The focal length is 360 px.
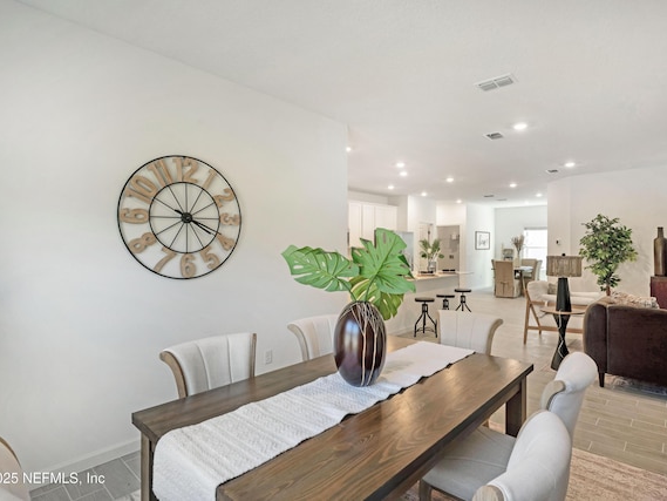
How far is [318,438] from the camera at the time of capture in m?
1.21

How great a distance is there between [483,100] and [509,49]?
85 centimetres

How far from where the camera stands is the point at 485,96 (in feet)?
10.4

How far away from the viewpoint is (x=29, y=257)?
216 centimetres

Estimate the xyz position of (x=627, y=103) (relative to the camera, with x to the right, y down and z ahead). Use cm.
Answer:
(273, -136, 325)

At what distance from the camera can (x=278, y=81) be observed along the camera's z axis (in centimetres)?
301

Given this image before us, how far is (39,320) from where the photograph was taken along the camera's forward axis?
219 cm

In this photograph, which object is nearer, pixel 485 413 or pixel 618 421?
pixel 485 413

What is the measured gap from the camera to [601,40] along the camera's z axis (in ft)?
7.48

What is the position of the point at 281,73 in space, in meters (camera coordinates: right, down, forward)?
(-0.40, -1.38, 2.87)

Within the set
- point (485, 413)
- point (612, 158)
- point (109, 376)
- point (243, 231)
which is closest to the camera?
point (485, 413)

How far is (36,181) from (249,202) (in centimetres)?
139

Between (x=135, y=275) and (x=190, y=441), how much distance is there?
167 centimetres

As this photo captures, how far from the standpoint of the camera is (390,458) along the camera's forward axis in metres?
1.08

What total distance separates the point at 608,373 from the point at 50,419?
15.0 ft

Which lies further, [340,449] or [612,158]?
[612,158]

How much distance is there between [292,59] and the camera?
2.66 m

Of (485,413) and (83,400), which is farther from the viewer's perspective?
(83,400)

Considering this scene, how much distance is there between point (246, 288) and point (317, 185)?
127 cm

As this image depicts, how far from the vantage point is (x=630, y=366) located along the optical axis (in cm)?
332

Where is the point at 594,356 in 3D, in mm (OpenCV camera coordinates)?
(2618, 1055, 3528)

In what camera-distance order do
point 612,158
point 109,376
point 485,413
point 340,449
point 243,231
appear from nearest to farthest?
point 340,449 → point 485,413 → point 109,376 → point 243,231 → point 612,158

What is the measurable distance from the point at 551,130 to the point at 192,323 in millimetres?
4208
